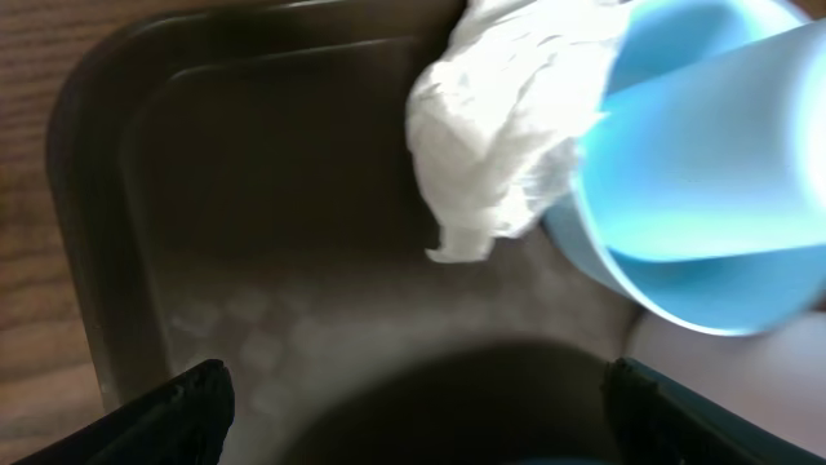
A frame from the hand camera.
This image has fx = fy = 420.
[request] Work out how much the end effector should move sideways and vertically to point at the white tissue.
[reply] right: 2.6 cm; up: 5.3 cm
[request] Operator question: how far should I jog the arm left/right and up/down to center on the dark brown serving tray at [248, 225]?
[reply] left: 6.0 cm; up: 0.8 cm
[request] How far is the light-blue cup at [729, 296] displaced sideways from the gripper fingers?
[reply] right: 11.5 cm
[request] Along the approach axis, how far is the white tissue ahead of the jaws?
[reply] 5.4 cm
[request] how far is the dark brown serving tray in front of gripper along the direction its pointing
[reply] 6.6 cm
